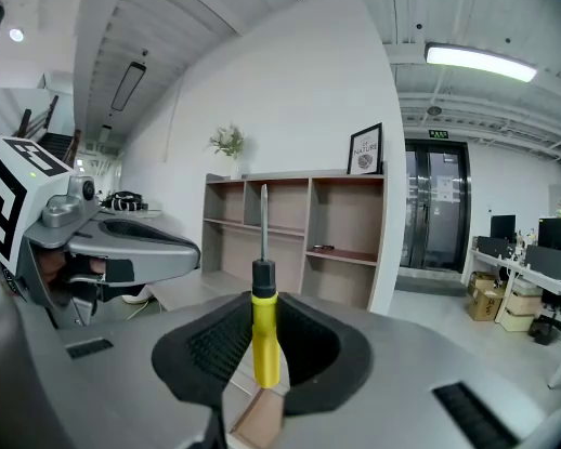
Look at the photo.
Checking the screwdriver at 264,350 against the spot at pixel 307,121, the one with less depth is the screwdriver at 264,350.
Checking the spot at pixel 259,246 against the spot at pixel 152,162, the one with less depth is the spot at pixel 259,246.
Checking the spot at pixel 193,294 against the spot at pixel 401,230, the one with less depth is the spot at pixel 401,230.
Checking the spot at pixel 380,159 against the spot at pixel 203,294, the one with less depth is the spot at pixel 380,159.
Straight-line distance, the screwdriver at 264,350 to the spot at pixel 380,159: 611 millimeters.
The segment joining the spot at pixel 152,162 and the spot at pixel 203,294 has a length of 1956 millimeters.
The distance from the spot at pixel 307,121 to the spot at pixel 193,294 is 1006 millimeters.
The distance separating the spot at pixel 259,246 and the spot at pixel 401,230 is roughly 662 millimeters.
